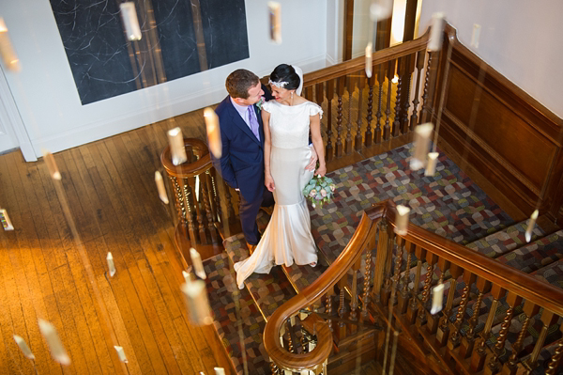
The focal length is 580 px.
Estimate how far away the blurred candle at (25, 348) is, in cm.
444.5
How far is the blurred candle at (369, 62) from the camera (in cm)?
445.7
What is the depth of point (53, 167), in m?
6.094
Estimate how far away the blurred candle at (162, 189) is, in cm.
572.7
